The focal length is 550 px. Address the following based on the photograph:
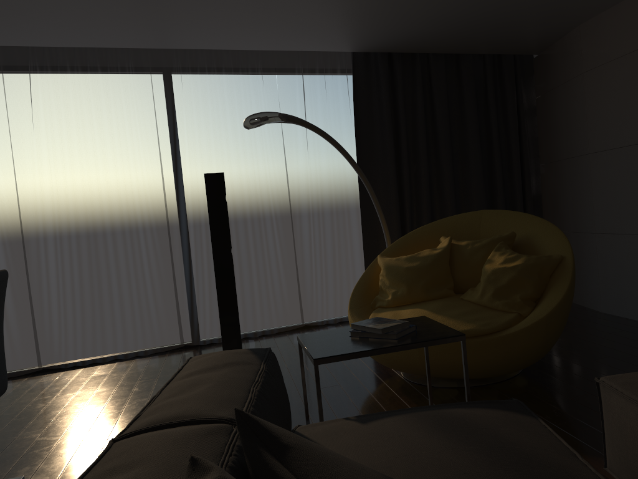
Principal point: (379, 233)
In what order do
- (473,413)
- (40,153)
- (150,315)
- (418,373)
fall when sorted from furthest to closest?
(150,315) → (40,153) → (418,373) → (473,413)

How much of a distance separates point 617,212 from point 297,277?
2894mm

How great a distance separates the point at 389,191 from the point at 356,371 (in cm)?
196

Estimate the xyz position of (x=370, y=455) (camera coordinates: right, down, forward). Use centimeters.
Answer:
(-2, 58, 144)

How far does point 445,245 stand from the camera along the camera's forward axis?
3742mm

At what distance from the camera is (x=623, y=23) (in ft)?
13.9

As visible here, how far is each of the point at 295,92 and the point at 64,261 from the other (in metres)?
2.49

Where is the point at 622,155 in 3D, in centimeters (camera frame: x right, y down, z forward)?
(195, -63, 438)

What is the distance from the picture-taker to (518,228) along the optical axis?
3752 mm

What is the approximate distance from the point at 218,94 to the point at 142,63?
2.18ft

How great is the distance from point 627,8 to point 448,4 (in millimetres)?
1414

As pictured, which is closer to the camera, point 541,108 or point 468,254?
point 468,254

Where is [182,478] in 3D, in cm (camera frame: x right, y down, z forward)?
(-32, 40, 89)

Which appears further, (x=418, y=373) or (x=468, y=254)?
(x=468, y=254)

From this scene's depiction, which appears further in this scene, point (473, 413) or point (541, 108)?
point (541, 108)

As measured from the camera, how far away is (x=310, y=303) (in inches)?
207

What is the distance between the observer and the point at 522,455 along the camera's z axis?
1381mm

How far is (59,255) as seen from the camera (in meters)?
4.50

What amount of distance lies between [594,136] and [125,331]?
14.2 feet

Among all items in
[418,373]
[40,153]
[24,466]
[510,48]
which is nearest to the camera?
[24,466]

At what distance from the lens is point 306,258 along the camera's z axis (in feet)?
17.3

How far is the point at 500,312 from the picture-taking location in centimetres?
319

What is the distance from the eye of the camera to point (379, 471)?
53.0 inches
